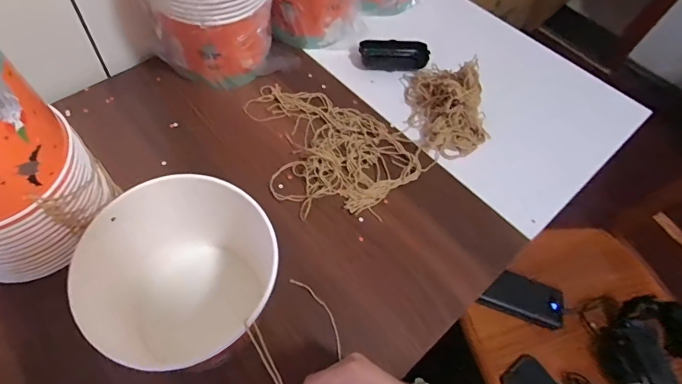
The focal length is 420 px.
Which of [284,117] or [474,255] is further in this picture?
[284,117]

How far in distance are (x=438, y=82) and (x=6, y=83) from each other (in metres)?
0.523

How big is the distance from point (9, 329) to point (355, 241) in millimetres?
381

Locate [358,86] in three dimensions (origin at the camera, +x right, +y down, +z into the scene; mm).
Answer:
(27, -170, 659)

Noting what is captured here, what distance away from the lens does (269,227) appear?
1.193 feet

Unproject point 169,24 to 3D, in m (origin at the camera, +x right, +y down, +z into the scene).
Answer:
(-0.223, -0.216, 0.507)

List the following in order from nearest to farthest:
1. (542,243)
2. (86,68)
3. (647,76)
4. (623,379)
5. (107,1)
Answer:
(107,1) → (86,68) → (623,379) → (542,243) → (647,76)

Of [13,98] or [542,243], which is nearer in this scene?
[13,98]

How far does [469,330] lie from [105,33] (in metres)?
0.784

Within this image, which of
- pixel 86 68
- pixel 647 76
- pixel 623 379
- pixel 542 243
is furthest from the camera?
pixel 647 76

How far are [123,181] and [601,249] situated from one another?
3.286ft

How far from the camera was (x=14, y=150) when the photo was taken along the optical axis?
1.080 feet

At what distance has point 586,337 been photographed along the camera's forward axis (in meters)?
0.815

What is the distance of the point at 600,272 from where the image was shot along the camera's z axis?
1.005m

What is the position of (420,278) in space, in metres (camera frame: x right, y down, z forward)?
(0.092, 0.100, 0.506)

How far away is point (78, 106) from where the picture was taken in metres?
0.571

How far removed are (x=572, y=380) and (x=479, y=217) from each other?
415 millimetres

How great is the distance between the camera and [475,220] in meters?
0.555

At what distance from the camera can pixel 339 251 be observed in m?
0.508

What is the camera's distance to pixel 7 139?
32.0cm

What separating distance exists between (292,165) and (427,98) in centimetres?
23.4

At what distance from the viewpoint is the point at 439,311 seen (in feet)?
1.603

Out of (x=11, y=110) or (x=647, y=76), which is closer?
(x=11, y=110)
